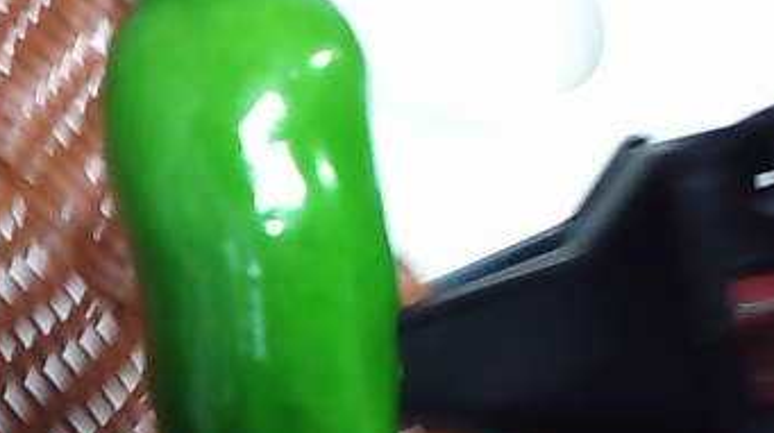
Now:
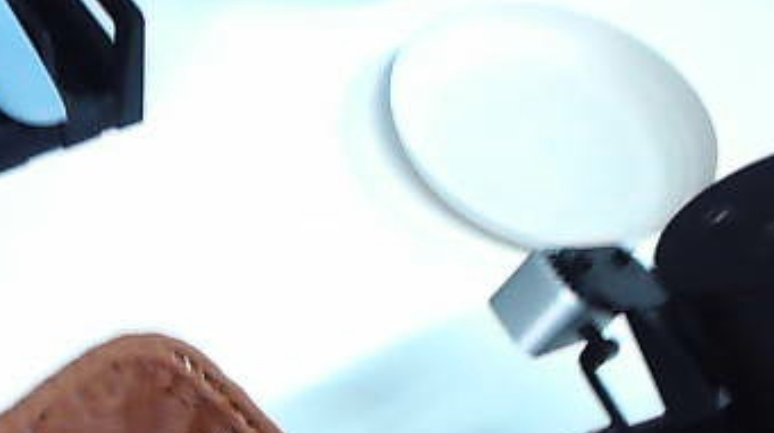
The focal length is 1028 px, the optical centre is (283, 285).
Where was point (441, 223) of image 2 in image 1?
hidden
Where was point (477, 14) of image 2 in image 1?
out of view
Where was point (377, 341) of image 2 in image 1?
hidden
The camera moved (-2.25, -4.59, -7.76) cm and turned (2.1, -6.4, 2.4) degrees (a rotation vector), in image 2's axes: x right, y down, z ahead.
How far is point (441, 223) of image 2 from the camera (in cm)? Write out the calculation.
In image 1: hidden, so can't triangulate
Depth by eye ~ 59.0 cm
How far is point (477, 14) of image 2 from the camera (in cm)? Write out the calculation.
In image 1: out of view, so can't triangulate
Depth by eye ~ 66.8 cm
